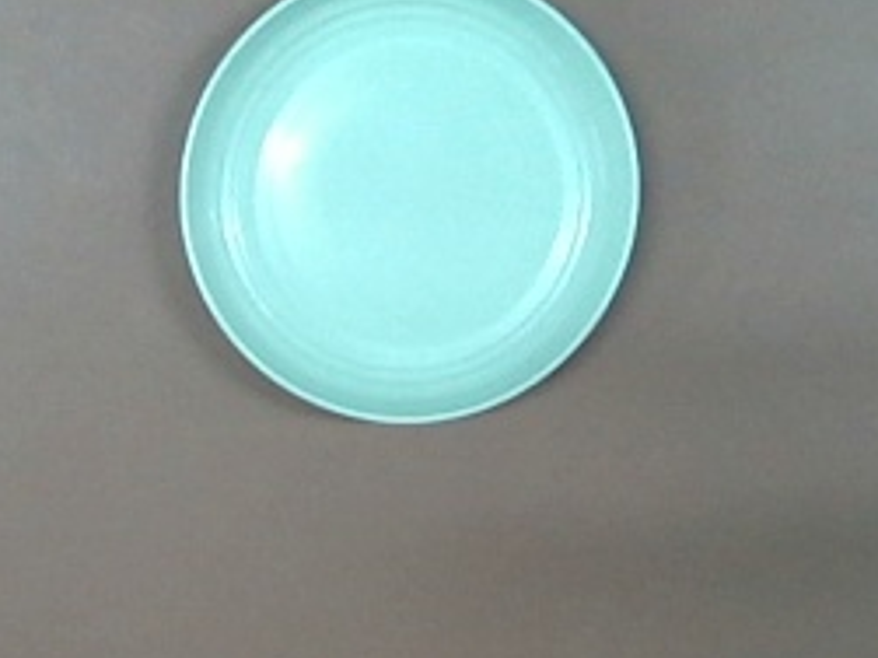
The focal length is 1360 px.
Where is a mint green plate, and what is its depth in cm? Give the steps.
Pixel: (407, 173)
Edges: (183, 192), (638, 192)
Apparent span = 638 - 183 = 455 px
Actual span ≈ 19.9 cm
Depth = focal length · actual span / apparent span = 1360 · 19.9 / 455 = 59.5 cm
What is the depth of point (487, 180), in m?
0.609
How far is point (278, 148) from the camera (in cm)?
60.9
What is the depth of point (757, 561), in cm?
64.2
